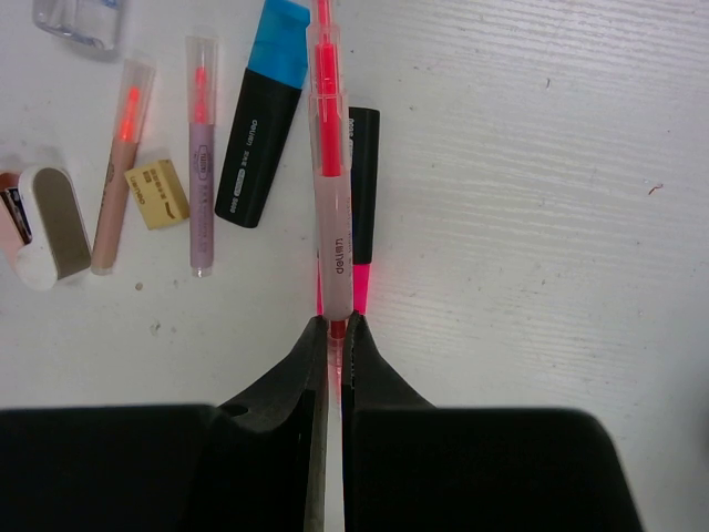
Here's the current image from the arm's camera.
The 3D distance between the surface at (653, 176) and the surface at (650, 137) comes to 17 mm.
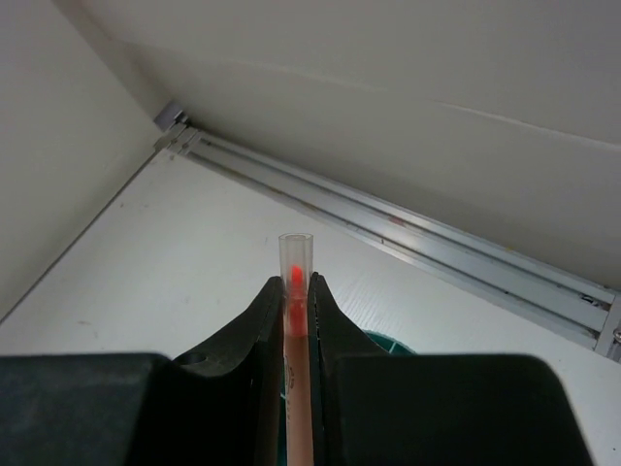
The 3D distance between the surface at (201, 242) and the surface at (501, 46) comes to 383 mm.
